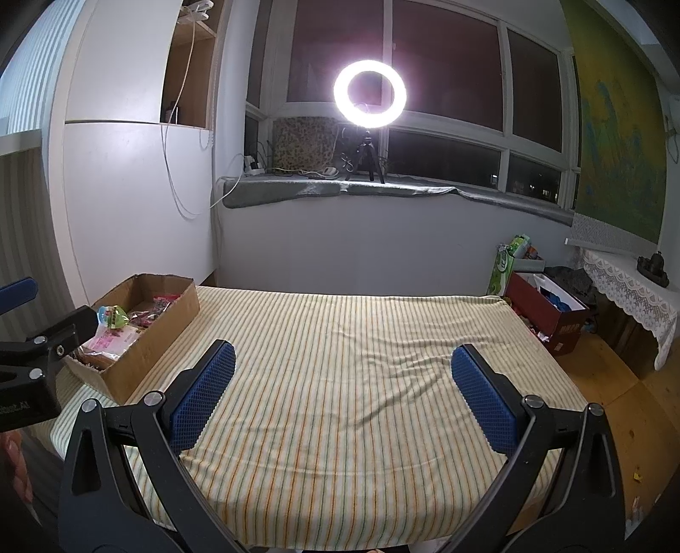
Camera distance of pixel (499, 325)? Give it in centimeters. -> roughly 40.5 centimeters
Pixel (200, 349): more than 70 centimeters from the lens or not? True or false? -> false
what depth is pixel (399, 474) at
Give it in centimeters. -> roughly 18.5 centimeters
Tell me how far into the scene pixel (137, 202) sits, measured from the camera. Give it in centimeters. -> roughly 44.3 centimeters
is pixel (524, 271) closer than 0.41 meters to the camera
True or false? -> false
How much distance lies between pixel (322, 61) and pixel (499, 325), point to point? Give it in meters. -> roughly 1.642 meters
